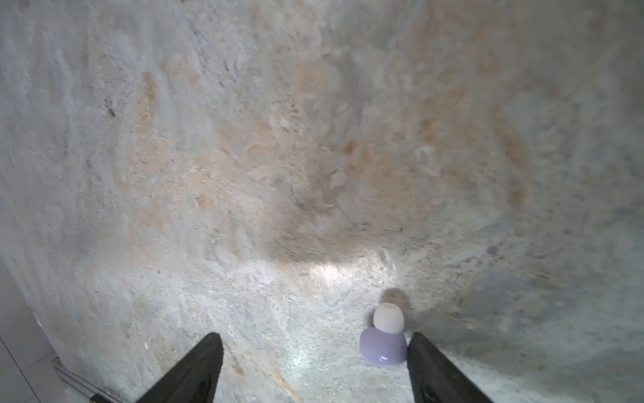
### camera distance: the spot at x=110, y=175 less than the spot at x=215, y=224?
no

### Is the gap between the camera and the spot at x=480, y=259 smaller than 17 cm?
yes

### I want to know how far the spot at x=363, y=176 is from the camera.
8.9 cm

